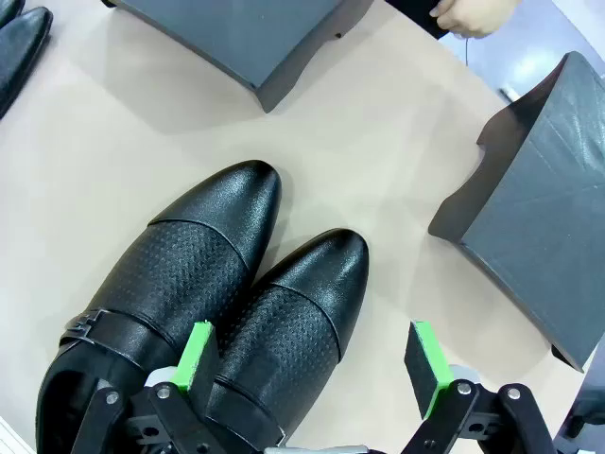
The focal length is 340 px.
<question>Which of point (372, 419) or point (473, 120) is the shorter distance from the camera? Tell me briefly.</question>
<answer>It's point (372, 419).</answer>
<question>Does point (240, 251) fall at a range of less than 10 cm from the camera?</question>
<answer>No.</answer>
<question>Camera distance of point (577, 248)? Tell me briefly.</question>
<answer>22.2 cm, roughly.</answer>
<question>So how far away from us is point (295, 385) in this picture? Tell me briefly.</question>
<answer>Its depth is about 19.1 cm.</answer>
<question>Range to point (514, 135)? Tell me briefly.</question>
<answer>The camera is 24.2 cm from point (514, 135).</answer>
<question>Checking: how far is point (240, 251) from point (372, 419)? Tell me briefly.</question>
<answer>Somewhere around 17.7 cm.</answer>
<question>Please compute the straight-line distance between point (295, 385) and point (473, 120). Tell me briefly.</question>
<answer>30.1 cm or so.</answer>
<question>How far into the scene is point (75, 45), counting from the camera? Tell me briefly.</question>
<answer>Roughly 25.5 cm from the viewpoint.</answer>
